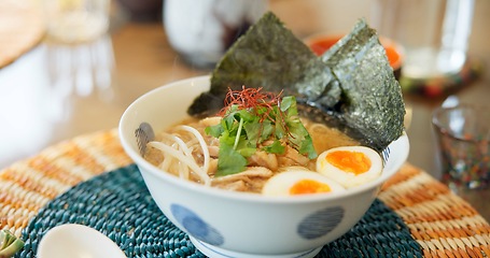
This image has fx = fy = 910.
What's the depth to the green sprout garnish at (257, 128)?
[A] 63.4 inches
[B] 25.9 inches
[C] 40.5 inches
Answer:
[B] 25.9 inches
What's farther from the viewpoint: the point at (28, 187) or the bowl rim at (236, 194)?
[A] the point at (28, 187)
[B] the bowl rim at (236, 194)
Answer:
[A] the point at (28, 187)
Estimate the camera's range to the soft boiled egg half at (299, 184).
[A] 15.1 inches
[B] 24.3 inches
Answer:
[B] 24.3 inches
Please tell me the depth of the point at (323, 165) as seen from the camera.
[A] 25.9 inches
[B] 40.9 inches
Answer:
[A] 25.9 inches
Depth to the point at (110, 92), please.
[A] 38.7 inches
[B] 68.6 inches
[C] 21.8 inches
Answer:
[A] 38.7 inches
